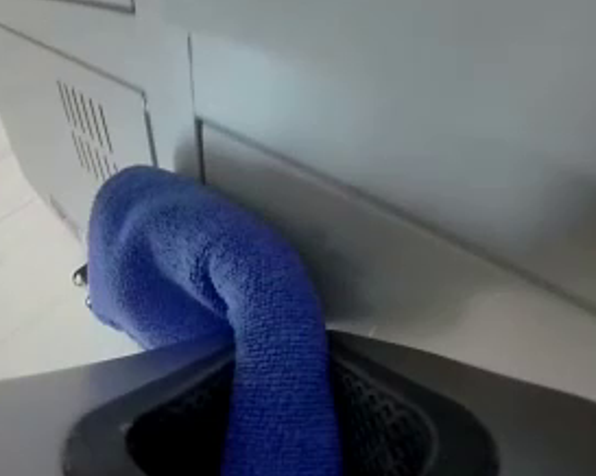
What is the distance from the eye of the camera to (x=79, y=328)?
2.157m

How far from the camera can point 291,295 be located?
0.096m

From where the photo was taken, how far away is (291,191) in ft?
0.304

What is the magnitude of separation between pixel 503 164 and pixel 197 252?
8.5cm

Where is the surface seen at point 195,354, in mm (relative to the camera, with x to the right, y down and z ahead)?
(-28, 33, 90)

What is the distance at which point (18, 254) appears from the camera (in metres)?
1.475

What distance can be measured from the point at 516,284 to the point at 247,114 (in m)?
0.079

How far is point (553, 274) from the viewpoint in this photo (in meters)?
0.061

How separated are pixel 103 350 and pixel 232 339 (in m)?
3.029

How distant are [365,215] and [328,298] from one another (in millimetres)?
49

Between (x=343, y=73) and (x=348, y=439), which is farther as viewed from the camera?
(x=348, y=439)

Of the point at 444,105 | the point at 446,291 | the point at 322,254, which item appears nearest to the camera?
the point at 444,105

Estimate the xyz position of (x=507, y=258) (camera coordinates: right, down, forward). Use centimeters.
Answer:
(4.5, 0.6, 6.6)

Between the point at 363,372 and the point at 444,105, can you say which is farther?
the point at 363,372

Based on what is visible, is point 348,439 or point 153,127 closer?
point 348,439

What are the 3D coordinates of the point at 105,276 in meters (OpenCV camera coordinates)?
(-0.071, 0.016, 0.115)

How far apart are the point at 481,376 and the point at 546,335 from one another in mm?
19

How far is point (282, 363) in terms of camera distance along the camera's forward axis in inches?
3.41

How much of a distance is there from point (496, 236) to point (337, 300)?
0.208ft

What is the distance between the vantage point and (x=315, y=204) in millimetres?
90

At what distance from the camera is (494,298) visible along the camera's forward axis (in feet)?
0.241

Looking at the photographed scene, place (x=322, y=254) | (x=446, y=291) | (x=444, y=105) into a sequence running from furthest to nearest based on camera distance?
1. (x=322, y=254)
2. (x=446, y=291)
3. (x=444, y=105)

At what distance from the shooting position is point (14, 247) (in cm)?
143.5
